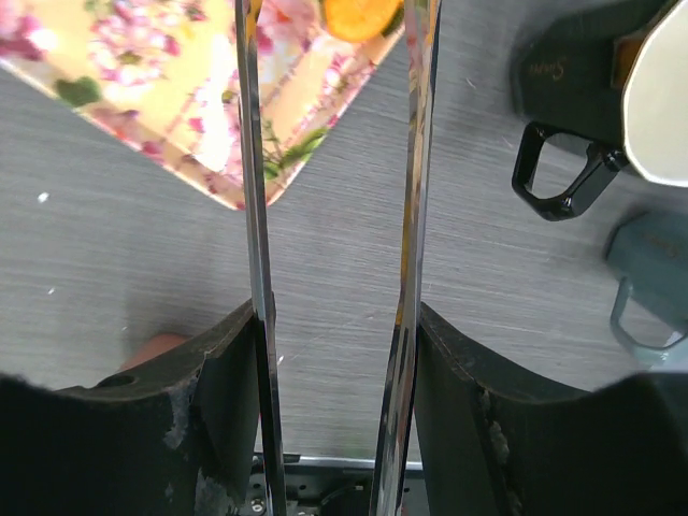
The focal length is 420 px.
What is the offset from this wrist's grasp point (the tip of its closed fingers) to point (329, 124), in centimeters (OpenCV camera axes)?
(-0.6, -9.4, 9.0)

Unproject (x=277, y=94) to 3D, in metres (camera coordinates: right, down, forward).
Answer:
(-0.039, -0.094, 0.240)

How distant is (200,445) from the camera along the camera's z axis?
7.6 centimetres

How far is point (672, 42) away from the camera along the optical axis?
0.523 ft

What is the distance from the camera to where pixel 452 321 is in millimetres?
334

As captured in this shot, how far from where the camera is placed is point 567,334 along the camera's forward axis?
0.36 metres

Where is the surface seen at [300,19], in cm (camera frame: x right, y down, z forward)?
(-2.4, -12.9, 22.6)

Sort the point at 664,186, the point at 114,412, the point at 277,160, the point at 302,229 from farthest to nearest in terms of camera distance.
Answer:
the point at 664,186 > the point at 302,229 > the point at 277,160 > the point at 114,412

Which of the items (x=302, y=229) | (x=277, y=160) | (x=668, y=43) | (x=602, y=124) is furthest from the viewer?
(x=302, y=229)

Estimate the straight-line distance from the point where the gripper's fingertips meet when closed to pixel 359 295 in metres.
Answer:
0.16

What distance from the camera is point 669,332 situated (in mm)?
385

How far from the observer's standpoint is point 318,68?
0.782 ft

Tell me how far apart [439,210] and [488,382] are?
0.23 metres

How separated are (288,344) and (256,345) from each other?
0.643ft

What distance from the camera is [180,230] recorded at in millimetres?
265

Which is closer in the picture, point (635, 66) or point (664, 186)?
point (635, 66)

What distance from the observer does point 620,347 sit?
383 millimetres

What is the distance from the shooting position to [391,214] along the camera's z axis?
0.943 feet

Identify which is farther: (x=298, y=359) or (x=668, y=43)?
(x=298, y=359)

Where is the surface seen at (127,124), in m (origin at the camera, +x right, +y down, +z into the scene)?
(-0.119, -0.073, 0.228)

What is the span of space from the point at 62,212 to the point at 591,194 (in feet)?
0.94

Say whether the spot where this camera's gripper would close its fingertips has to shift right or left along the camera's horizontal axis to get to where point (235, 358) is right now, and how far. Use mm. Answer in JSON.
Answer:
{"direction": "left", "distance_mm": 23}

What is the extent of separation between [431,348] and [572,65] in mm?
169

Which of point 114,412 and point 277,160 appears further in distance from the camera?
point 277,160

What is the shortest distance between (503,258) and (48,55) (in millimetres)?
309

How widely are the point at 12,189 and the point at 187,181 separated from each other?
0.10m

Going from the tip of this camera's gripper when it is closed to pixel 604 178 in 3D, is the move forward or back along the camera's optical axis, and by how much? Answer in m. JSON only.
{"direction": "forward", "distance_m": 0.042}
